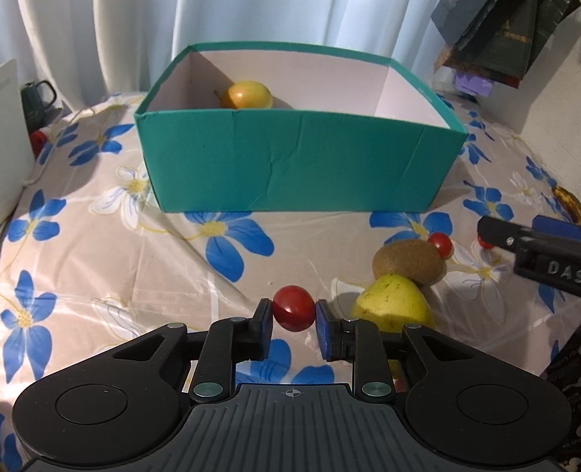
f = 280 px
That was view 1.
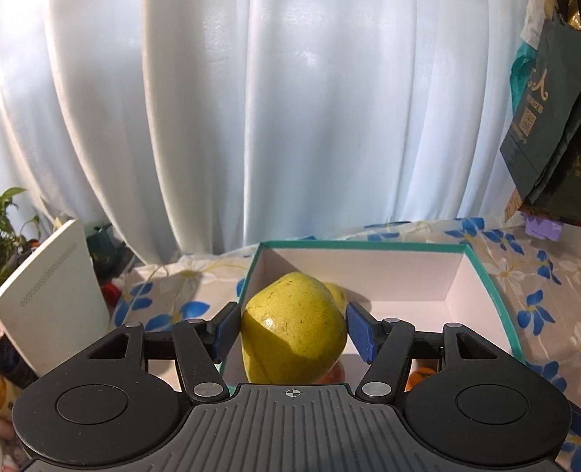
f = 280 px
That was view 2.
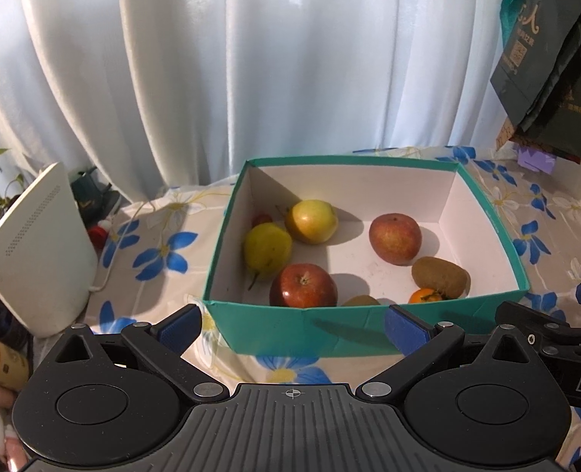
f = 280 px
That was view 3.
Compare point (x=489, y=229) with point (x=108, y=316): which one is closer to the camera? point (x=489, y=229)
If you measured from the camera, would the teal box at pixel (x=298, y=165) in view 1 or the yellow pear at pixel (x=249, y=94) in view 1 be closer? the teal box
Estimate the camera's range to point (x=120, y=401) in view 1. about 2.0 inches
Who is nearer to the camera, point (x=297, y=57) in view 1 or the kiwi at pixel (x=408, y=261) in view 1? the kiwi at pixel (x=408, y=261) in view 1
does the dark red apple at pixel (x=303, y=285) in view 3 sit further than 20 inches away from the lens no
